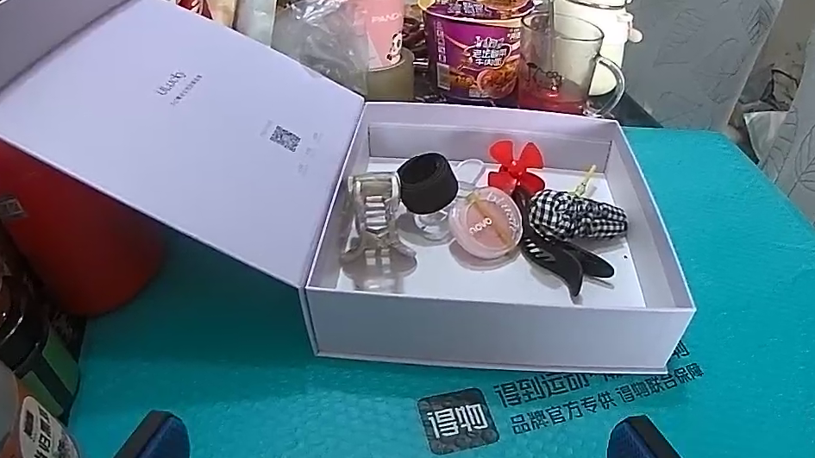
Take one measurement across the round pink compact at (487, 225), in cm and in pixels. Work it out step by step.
Actual size ≈ 5.3 cm
Edge pixels: (480, 188), (494, 259)
Size in pixels = √((494 − 480)² + (259 − 188)²) = 72 px
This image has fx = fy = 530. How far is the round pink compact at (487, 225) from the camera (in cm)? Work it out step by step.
Depth = focal length × actual size / size in pixels = 530 × 5.3 / 72 = 39.0 cm
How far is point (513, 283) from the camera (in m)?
0.36
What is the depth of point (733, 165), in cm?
45.8
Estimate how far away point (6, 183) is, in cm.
25.7
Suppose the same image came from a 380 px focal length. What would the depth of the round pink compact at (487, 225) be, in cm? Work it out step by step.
Depth = focal length × actual size / size in pixels = 380 × 5.3 / 72 = 28.0 cm
